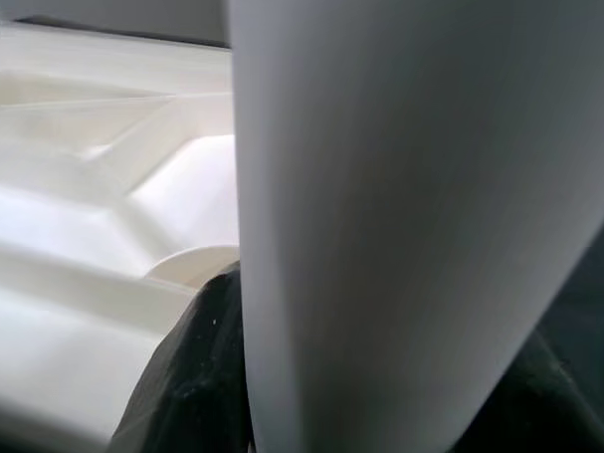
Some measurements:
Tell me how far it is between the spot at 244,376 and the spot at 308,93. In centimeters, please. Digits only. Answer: 4.2
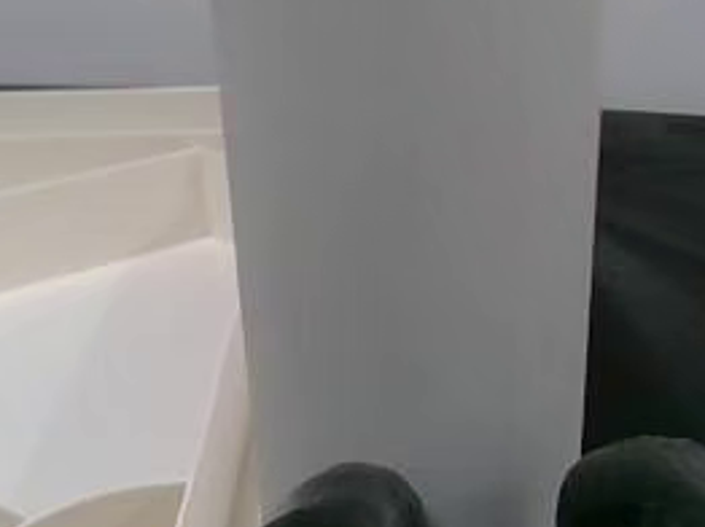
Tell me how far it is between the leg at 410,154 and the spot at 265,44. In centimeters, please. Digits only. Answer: 1.5
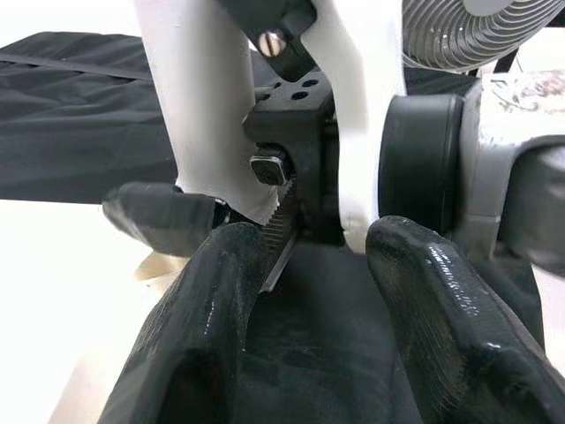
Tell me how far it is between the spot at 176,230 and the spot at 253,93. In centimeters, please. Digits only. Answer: 5.9
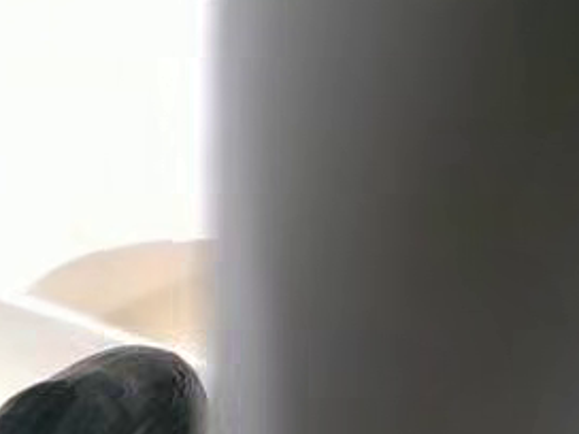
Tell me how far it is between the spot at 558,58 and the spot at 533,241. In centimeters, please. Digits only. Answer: 1.4
